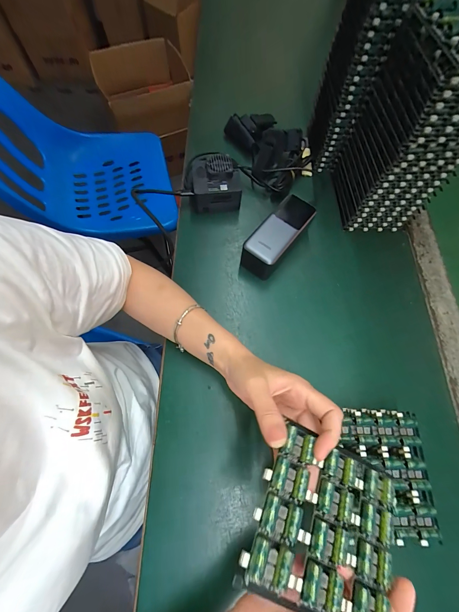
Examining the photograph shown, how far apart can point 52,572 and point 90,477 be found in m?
0.06

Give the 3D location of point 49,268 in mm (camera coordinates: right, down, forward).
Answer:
(-159, -33, 231)

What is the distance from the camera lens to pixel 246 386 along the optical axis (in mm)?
238

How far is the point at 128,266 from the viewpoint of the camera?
1.107ft

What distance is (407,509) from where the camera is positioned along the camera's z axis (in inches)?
10.68

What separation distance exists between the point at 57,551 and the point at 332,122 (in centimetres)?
60.1

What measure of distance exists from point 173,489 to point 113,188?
2.989ft

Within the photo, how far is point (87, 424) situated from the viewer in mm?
240

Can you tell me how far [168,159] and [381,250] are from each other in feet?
4.72

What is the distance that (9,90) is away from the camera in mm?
743

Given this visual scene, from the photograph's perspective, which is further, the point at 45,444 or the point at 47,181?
the point at 47,181

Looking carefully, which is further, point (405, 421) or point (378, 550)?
point (405, 421)

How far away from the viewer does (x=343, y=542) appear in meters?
0.19

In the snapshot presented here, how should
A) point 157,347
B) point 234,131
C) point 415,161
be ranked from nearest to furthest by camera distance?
point 415,161 → point 234,131 → point 157,347

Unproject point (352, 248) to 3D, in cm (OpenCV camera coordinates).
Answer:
(20.9, -9.8, 44.4)

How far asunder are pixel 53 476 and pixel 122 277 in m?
0.21

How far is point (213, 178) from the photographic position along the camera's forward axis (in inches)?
16.51

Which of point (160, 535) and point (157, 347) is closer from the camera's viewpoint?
point (160, 535)

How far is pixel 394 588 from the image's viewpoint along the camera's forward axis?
19.2cm

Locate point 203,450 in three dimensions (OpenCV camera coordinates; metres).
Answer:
(-0.033, 0.183, 0.331)

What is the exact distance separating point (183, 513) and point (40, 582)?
140 mm

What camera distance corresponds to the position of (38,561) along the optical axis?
0.660 ft

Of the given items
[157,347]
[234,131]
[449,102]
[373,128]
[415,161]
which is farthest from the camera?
[157,347]
